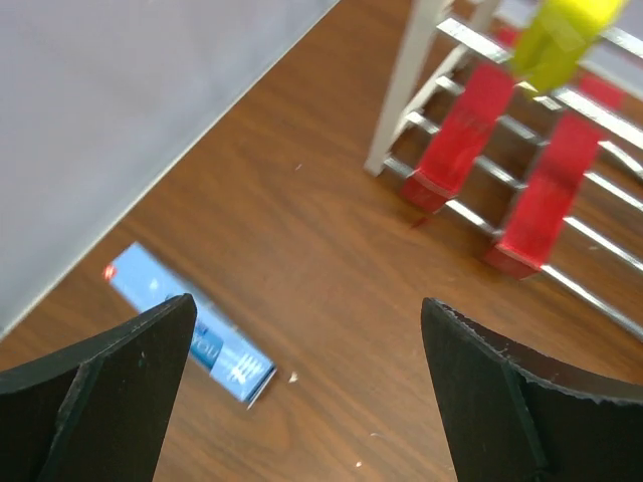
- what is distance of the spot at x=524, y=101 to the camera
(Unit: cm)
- It's 44.0 cm away.
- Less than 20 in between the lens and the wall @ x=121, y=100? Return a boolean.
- true
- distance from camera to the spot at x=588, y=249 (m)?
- About 0.390 m.
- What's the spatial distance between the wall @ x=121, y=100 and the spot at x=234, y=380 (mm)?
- Approximately 253 mm.
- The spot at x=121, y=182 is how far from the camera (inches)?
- The camera is 15.2 in from the spot at x=121, y=182.
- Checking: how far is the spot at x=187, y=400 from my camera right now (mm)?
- Estimated at 329 mm.
